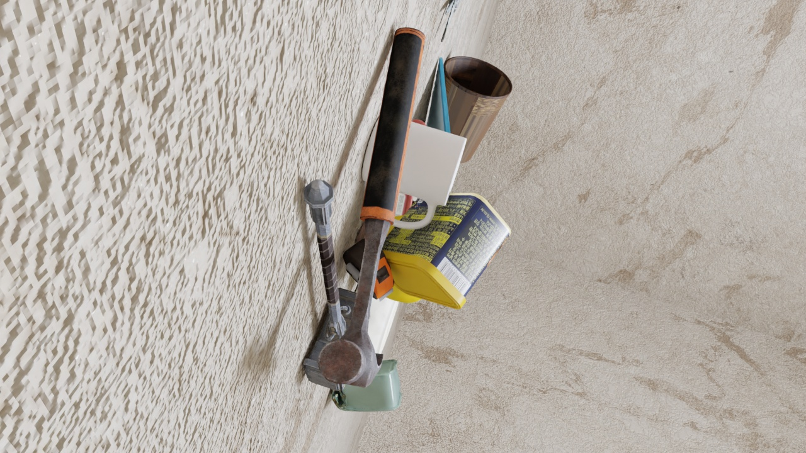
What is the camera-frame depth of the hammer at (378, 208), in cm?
49.8
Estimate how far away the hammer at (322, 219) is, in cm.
51.9
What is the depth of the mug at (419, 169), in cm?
60.6
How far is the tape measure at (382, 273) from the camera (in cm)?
62.8
